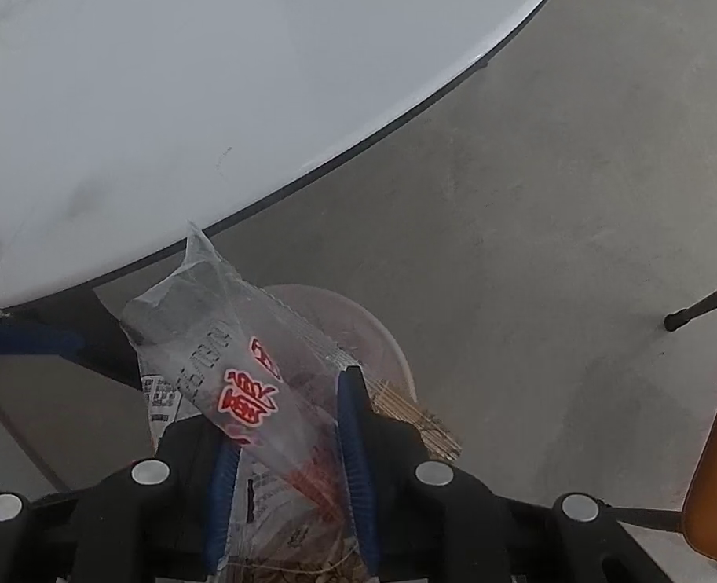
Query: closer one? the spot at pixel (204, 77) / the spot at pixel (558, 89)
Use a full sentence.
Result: Of the spot at pixel (204, 77) and the spot at pixel (558, 89), nearest the camera position is the spot at pixel (204, 77).
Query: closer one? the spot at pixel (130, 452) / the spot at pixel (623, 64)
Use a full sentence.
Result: Of the spot at pixel (130, 452) and the spot at pixel (623, 64), nearest the camera position is the spot at pixel (130, 452).
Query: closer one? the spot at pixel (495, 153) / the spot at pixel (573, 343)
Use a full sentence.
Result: Of the spot at pixel (495, 153) and the spot at pixel (573, 343), nearest the camera position is the spot at pixel (573, 343).
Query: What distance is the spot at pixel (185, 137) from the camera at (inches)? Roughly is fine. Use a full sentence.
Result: The scene depth at the spot at pixel (185, 137) is 10 inches.
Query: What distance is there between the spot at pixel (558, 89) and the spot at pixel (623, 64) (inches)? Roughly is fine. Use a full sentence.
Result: distance from the spot at pixel (558, 89) to the spot at pixel (623, 64) is roughly 10 inches
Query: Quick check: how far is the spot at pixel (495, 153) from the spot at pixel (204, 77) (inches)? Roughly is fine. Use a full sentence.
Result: In the real scene, the spot at pixel (495, 153) and the spot at pixel (204, 77) are separated by 37 inches, point to point.
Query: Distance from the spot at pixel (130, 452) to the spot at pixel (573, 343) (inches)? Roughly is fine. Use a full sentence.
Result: The actual distance between the spot at pixel (573, 343) and the spot at pixel (130, 452) is close to 38 inches.
